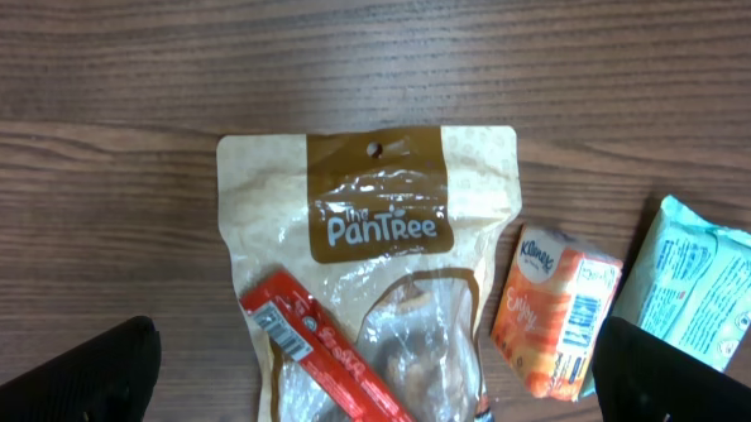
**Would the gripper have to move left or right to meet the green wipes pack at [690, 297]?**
right

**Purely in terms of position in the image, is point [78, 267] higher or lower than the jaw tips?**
higher

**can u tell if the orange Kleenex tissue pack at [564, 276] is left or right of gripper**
right

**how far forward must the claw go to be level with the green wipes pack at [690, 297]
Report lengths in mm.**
112 mm

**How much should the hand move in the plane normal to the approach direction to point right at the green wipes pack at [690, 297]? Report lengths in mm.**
182 mm right and 82 mm down

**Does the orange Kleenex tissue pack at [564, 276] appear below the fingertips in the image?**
no

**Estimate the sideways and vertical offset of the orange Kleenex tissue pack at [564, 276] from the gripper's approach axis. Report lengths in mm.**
90 mm right and 45 mm down

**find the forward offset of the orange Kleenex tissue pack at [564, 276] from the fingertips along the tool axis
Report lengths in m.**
0.084 m

